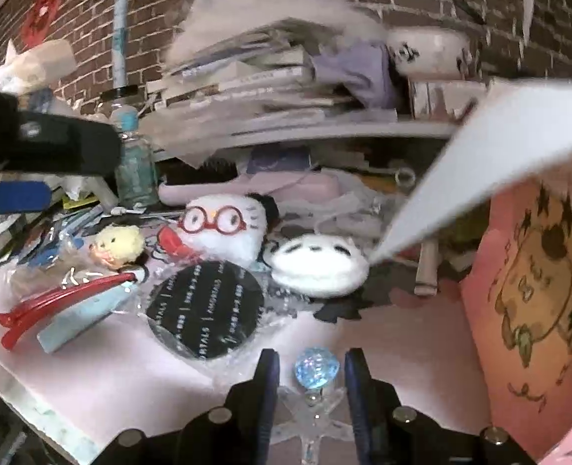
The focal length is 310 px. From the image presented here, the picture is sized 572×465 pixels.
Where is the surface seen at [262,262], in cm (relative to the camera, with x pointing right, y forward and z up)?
(-1.7, 21.9, -2.2)

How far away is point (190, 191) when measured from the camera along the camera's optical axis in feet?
1.004

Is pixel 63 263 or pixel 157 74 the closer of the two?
pixel 63 263

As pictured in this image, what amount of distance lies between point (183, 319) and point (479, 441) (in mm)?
136

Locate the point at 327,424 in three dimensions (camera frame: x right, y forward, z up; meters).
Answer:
(0.016, 0.106, -0.078)

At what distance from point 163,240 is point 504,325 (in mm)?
220

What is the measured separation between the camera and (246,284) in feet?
0.539

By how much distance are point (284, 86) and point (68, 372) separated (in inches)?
14.21

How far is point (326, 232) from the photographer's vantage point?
0.833 feet

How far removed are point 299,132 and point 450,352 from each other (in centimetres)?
25.2

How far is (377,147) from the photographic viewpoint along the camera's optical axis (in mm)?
383

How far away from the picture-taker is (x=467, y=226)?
0.810 ft

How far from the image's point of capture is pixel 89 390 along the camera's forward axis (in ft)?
0.388

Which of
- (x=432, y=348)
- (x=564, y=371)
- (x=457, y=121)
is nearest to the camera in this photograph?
(x=564, y=371)

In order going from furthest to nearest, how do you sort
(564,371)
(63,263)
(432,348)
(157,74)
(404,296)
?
(157,74) > (63,263) > (404,296) > (432,348) > (564,371)

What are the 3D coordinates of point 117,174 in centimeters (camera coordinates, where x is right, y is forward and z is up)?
(-20.0, 32.0, 7.5)

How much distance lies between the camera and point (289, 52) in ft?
1.222

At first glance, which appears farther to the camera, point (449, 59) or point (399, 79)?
point (399, 79)

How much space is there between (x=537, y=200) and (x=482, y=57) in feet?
1.888

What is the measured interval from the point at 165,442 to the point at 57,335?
130 mm

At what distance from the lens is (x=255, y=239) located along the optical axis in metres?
0.209

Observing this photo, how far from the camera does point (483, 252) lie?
160 millimetres

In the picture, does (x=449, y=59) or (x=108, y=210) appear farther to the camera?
(x=108, y=210)
